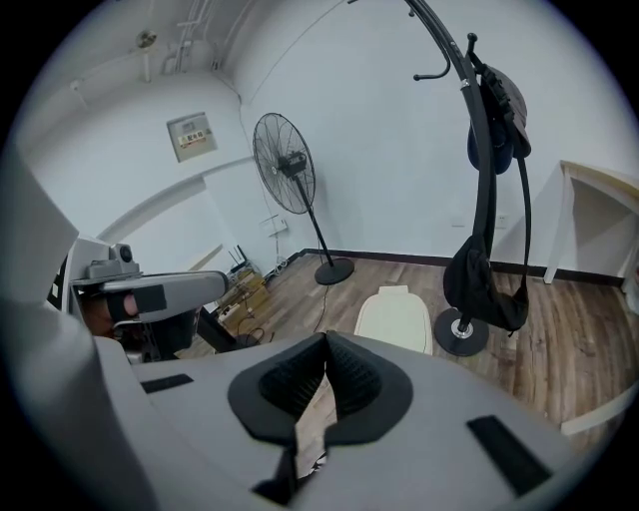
The range from the camera to the point at column 261, row 243 is 6.5 feet.
The range from the camera to the point at column 278, row 258 is 7.1 feet.
The range from the camera to the point at column 383, row 294 is 1.8 feet.
The range from the camera to the point at column 350, row 143 is 3.3 feet.
